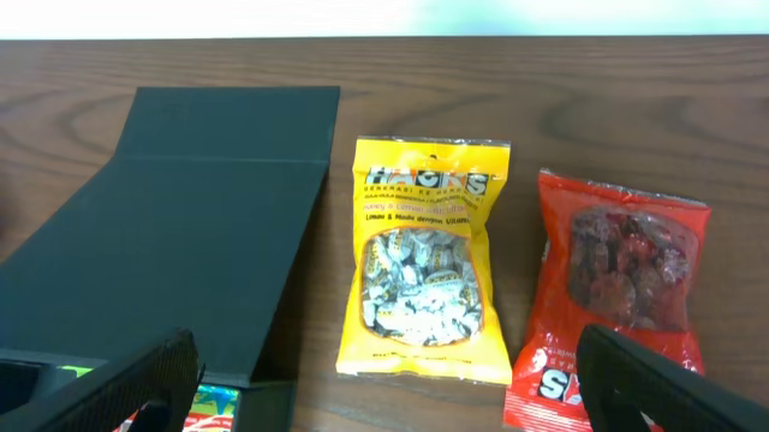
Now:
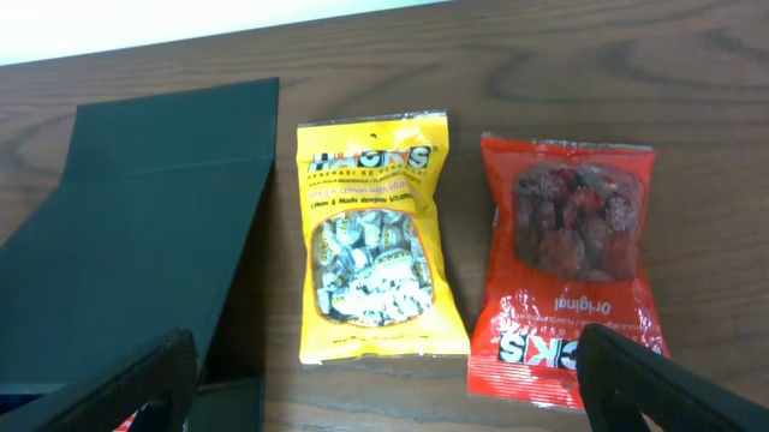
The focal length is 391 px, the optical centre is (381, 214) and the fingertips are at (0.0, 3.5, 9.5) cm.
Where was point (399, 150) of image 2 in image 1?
[457, 174]
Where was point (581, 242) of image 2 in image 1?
[632, 288]
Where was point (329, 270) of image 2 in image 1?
[378, 283]
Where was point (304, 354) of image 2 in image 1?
[341, 363]
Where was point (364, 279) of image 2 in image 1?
[413, 296]
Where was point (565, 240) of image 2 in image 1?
[617, 284]
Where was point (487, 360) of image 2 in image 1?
[526, 393]
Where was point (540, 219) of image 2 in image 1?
[592, 259]
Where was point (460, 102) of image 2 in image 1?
[516, 135]
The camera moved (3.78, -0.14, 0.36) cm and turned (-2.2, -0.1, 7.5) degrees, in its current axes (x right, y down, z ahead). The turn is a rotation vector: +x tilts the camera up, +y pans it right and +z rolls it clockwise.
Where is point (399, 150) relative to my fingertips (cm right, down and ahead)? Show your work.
Same point in image 1: (457, 174)
Lens distortion: small
Corrected for the turn = (457, 174) rotated by (2.2, 0.1, -7.5) degrees = (451, 149)
Disparity in x = 451 − 399 = 52 px
Pixels from centre = 451 − 381 = 70 px
Depth = (focal length × move right − pixels from centre × move ahead) ÷ disparity = (391 × 3.78 − 70 × 0.36) ÷ 52 = (1477.98 − 25.2) ÷ 52 = 1452.78 ÷ 52 = 27.9 cm
Right of the camera = (x − centre x) × depth ÷ focal length = (399 − 381) × 27.9 ÷ 391 = 1.3 cm
Down from the camera = (y − centre y) × depth ÷ focal length = (150 − 214) × 27.9 ÷ 391 = -4.6 cm
From the fingertips = (right, down, depth) − fingertips = (1.3, -4.6, 27.9) − (0.0, 3.5, 9.5) = (1.3, -8.1, 18.4) cm
If I closed now, would that point be between the fingertips? no
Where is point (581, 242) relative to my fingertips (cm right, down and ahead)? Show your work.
Same point in image 1: (632, 288)
Lens distortion: small
Corrected for the turn = (632, 288) rotated by (2.2, 0.1, -7.5) degrees = (638, 239)
Disparity in x = 638 − 581 = 57 px
Pixels from centre = 638 − 381 = 257 px
Depth = (focal length × move right − pixels from centre × move ahead) ÷ disparity = (391 × 3.78 − 257 × 0.36) ÷ 57 = (1477.98 − 92.52) ÷ 57 = 1385.46 ÷ 57 = 24.3 cm
Right of the camera = (x − centre x) × depth ÷ focal length = (581 − 381) × 24.3 ÷ 391 = 12.4 cm
Down from the camera = (y − centre y) × depth ÷ focal length = (242 − 214) × 24.3 ÷ 391 = 1.7 cm
From the fingertips = (right, down, depth) − fingertips = (12.4, 1.7, 24.3) − (0.0, 3.5, 9.5) = (12.4, -1.8, 14.8) cm
If I closed now, would that point be between the fingertips? no
